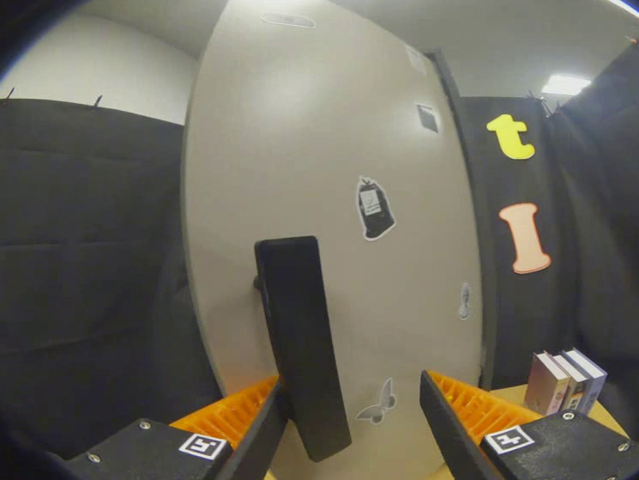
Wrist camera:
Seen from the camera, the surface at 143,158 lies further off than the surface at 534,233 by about 174 millimetres.
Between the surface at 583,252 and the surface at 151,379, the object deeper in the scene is the surface at 151,379.
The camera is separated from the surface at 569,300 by 703 millimetres.
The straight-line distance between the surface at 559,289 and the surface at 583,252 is 198 millimetres.
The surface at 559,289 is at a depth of 731 millimetres.
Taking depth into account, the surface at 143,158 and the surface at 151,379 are 1052 millimetres apart.
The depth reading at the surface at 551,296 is 745 millimetres.
